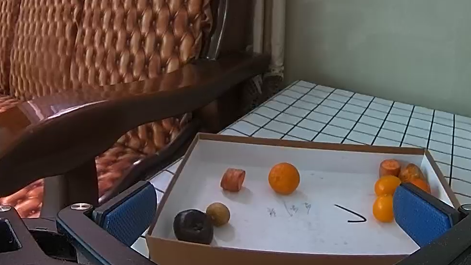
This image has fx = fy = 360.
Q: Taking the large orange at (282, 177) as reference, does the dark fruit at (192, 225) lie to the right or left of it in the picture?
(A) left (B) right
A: A
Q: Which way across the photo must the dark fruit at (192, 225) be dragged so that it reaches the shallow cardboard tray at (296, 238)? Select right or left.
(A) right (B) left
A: A
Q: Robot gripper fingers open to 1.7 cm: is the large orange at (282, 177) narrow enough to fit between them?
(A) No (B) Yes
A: A
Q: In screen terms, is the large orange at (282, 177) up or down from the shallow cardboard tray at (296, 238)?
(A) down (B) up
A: B
